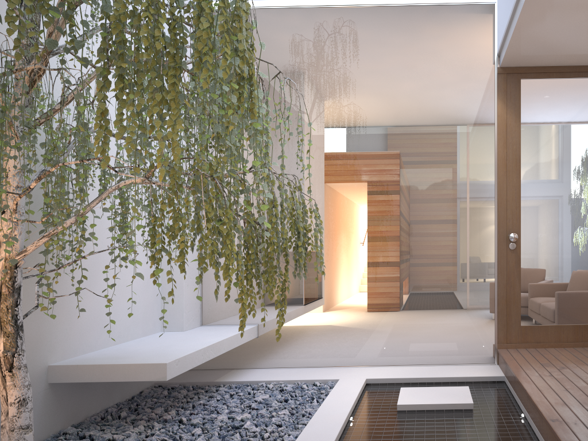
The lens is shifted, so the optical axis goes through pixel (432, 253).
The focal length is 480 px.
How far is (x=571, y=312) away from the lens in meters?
4.23

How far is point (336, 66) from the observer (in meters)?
4.23

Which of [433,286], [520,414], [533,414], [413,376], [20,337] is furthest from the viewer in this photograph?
[433,286]

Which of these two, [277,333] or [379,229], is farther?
[379,229]

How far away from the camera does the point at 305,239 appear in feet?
7.54

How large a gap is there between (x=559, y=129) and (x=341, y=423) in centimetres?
298

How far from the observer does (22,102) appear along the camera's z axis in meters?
1.90

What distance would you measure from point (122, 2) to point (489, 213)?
3.22 m

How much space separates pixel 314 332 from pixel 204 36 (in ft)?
10.4

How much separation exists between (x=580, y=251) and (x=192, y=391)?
3.35 meters

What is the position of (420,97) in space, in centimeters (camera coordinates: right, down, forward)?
(-11, -136, 423)

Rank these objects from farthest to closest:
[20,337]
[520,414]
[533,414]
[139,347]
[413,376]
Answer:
[413,376], [139,347], [520,414], [533,414], [20,337]

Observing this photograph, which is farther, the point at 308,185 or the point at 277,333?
the point at 308,185

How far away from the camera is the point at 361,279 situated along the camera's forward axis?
4.22 meters

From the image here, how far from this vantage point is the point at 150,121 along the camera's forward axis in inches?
63.4

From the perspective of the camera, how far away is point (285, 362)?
13.9 ft

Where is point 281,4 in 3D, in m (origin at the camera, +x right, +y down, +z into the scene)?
(-1.34, -2.17, 4.22)

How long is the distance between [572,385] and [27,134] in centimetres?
292

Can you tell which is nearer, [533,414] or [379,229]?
[533,414]

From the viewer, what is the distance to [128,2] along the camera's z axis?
1.30 meters

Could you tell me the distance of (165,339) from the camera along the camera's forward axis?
11.7ft

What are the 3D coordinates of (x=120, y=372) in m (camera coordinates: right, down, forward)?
(-1.77, 0.68, 2.77)

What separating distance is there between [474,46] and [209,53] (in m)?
3.29
